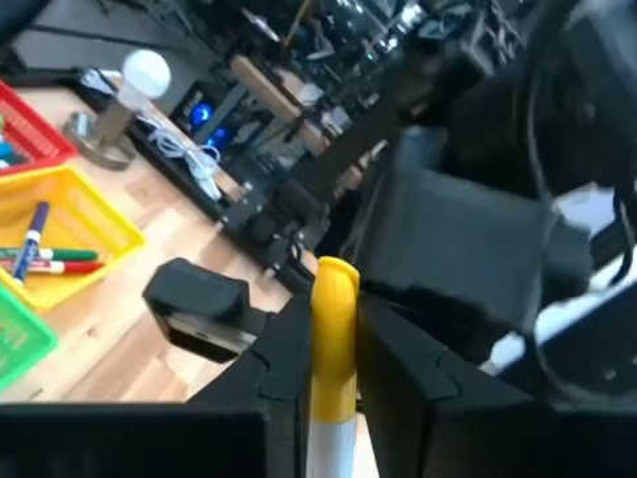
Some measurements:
the yellow-capped marker near <332, 348> observed depth (cm)	9.4
viewer distance to the surface at <321, 437> (cm)	9.6
the surface at <206, 90> observed depth (cm)	244.0
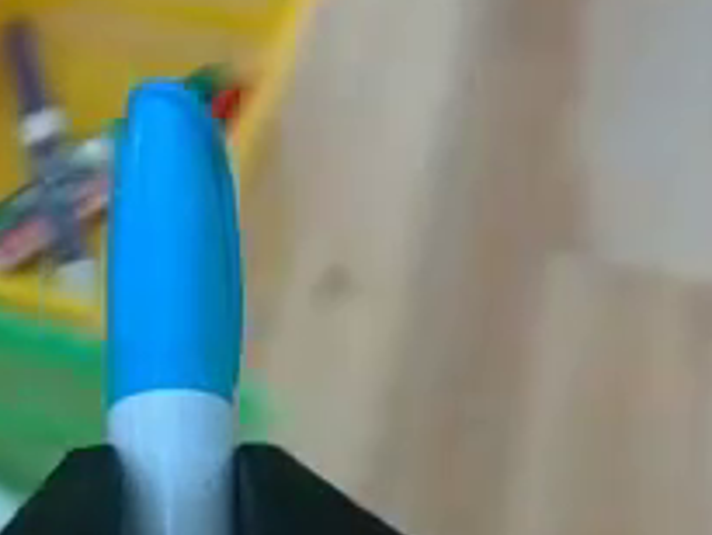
the blue-capped marker near <175, 335> observed depth (cm)	10.5
viewer distance to the surface at <272, 397> (cm)	30.2
the surface at <387, 397> observed depth (cm)	30.6
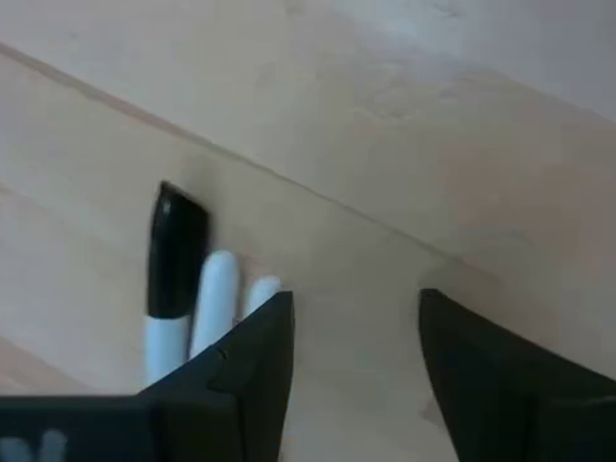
the surface at <443, 326> observed depth (cm)	8.7
viewer distance to the surface at <37, 263> (cm)	14.1
the black-capped marker near <172, 268> observed depth (cm)	11.8
